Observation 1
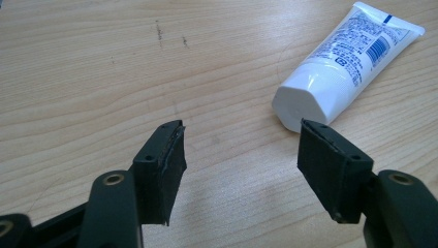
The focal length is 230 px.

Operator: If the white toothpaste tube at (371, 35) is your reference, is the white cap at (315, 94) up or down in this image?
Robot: Down
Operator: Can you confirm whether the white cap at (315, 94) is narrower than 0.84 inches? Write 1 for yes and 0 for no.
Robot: 0
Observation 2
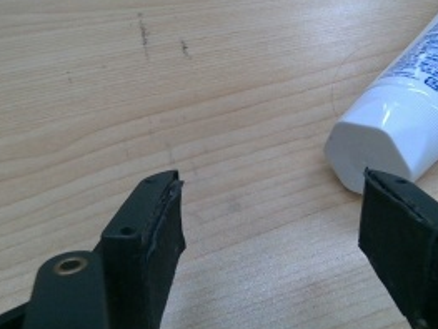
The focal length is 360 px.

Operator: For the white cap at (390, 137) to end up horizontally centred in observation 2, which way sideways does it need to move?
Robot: Left
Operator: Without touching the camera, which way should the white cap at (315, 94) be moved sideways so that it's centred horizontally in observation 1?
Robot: Left
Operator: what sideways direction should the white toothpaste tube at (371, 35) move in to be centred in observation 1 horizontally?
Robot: Left
